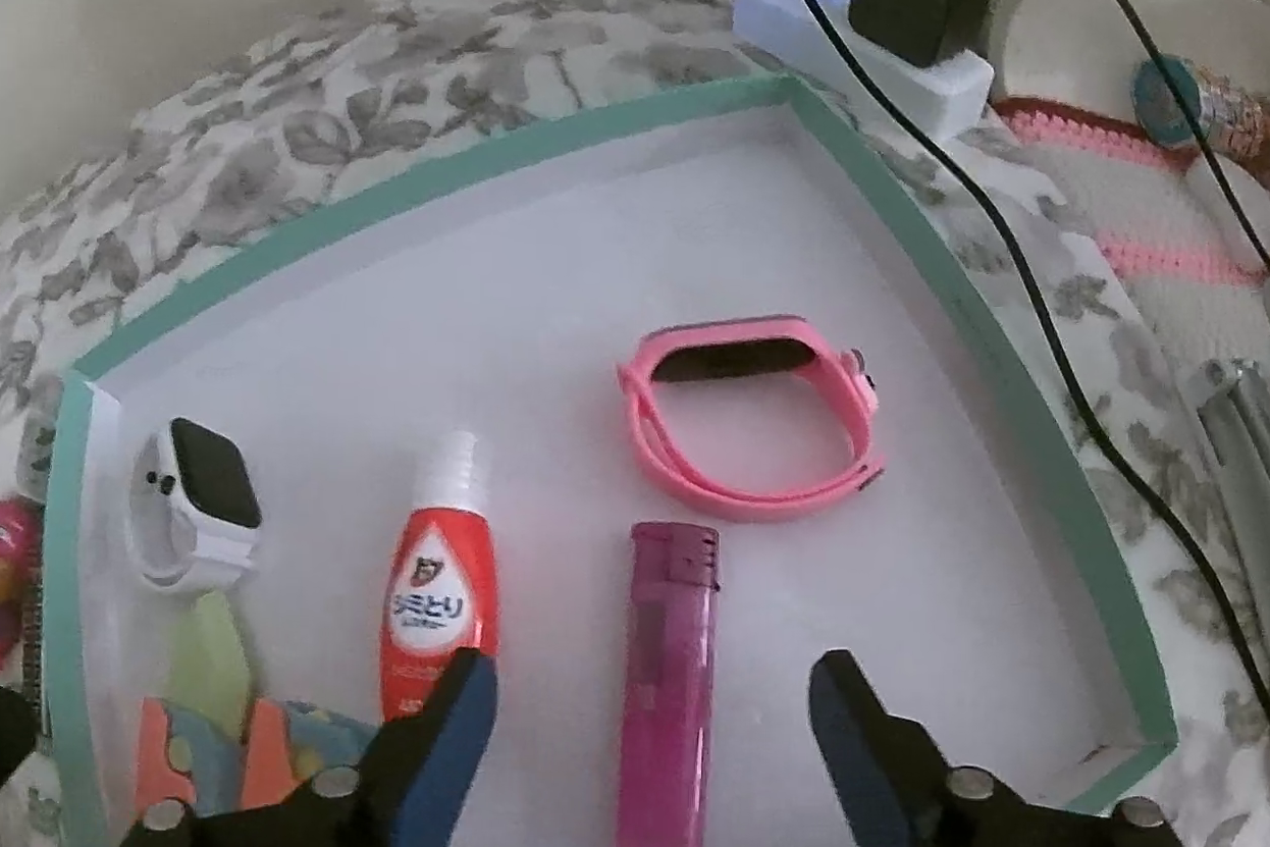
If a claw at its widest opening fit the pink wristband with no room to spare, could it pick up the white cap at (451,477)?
yes
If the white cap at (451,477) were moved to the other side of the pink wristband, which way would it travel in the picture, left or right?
right
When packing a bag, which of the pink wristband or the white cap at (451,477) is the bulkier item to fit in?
the pink wristband
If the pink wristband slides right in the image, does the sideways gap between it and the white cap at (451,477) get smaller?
no
